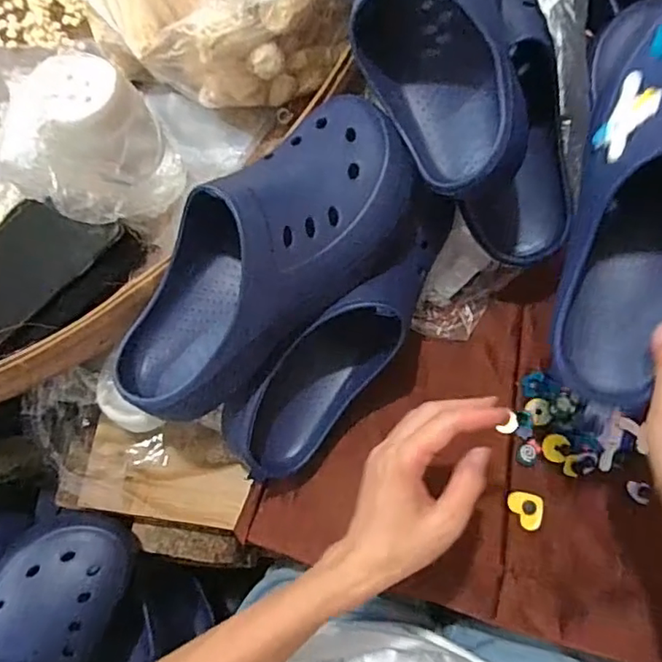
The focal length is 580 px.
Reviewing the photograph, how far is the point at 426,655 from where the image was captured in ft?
1.65

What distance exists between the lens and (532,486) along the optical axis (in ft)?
1.65

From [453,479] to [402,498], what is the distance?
1.64 inches

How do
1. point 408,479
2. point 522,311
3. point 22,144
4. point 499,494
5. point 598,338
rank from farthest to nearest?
1. point 522,311
2. point 499,494
3. point 22,144
4. point 598,338
5. point 408,479

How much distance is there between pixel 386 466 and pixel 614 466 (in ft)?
0.86

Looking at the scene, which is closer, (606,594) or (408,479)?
(408,479)

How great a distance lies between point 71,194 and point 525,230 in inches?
15.06

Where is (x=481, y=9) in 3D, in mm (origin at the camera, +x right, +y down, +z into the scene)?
(103, -217, 403)

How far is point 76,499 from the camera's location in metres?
0.53

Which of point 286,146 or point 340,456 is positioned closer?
point 286,146

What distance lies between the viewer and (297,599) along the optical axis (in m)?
0.37

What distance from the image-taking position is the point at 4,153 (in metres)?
0.44

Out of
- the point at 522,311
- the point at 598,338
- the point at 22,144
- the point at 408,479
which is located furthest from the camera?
the point at 522,311

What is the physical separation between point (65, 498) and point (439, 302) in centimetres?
39.7

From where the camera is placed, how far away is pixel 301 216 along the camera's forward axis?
0.41 meters

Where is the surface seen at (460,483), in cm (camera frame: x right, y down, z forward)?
(8.4, 10.0, 37.0)

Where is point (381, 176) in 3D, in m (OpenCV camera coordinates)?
(0.037, -0.112, 0.428)

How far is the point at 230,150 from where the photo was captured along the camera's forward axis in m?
0.59

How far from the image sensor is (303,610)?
1.194ft

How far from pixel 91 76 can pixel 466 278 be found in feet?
1.21

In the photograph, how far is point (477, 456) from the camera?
38.1cm

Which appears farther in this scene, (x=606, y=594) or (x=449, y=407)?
(x=606, y=594)

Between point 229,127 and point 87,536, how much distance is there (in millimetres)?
414
